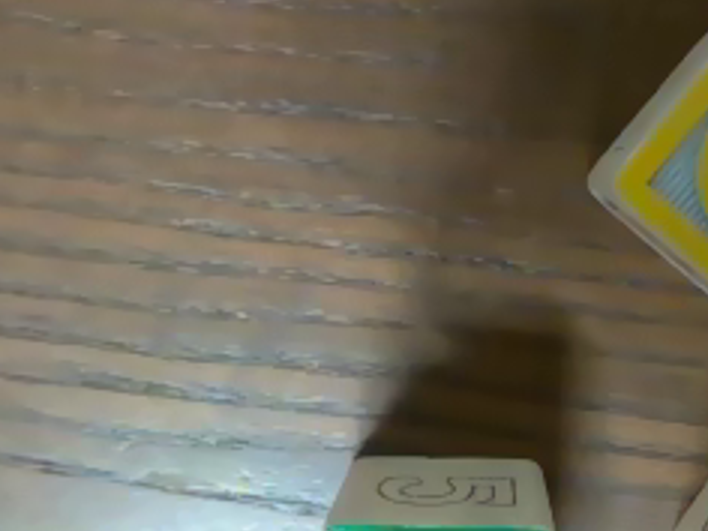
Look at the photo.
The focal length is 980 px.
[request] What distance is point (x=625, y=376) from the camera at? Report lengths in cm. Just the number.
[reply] 14.6
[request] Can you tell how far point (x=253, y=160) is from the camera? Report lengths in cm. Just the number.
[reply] 15.2
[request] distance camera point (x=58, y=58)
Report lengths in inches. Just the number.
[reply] 6.0
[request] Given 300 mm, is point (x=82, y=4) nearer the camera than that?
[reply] yes
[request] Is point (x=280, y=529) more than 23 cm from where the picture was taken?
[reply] no
